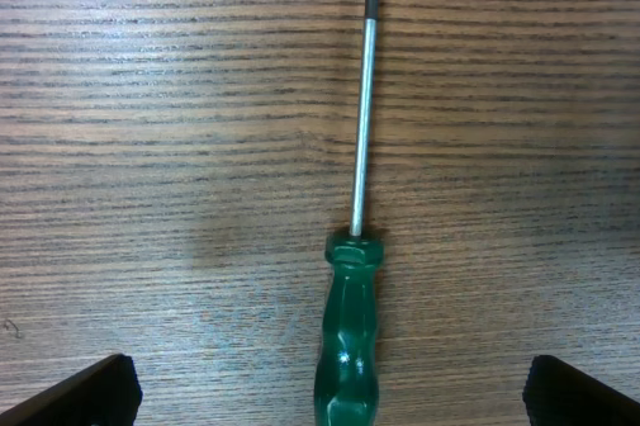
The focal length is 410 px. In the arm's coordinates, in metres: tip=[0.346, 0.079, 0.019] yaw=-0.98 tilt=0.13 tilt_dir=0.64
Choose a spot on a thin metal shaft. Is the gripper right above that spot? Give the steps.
Thin metal shaft: at (369, 32)
Where the gripper would land: (332, 335)
Offset right in the image ≈ 0.007 m
Offset up in the image ≈ 0.076 m
Image right, in the arm's axes = (cos(yaw), sin(yaw)) = (cos(-0.98), sin(-0.98)) = (0.557, -0.830)
Image up, in the arm's axes = (-sin(yaw), cos(yaw)) = (0.830, 0.557)
Move = offset right × image right + offset up × image up = 0.007 × (0.557, -0.830) + 0.076 × (0.830, 0.557) = (0.067, 0.037) m
Target = tip + move = (0.346, 0.079) + (0.067, 0.037) = (0.413, 0.116) m
Length of the move = √(0.067² + 0.037²) = 0.077 m
Lined up (within 0.02 m)? 0.077 ≥ 0.02, so no
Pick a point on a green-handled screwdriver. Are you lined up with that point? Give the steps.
Green-handled screwdriver: at (347, 388)
Where the gripper would land: (332, 335)
Offset right in the image ≈ 0.005 m
Offset up in the image ≈ -0.016 m
Image right, in the arm's axes = (cos(yaw), sin(yaw)) = (cos(-0.98), sin(-0.98)) = (0.557, -0.830)
Image up, in the arm's axes = (-sin(yaw), cos(yaw)) = (0.830, 0.557)
Move = offset right × image right + offset up × image up = 0.005 × (0.557, -0.830) + (-0.016) × (0.830, 0.557) = (-0.010, -0.013) m
Target = tip + move = (0.346, 0.079) + (-0.010, -0.013) = (0.336, 0.066) m
Length of the move = √((-0.010)² + (-0.013)²) = 0.016 m
Lined up (within 0.02 m)? 0.016 < 0.02, so yes
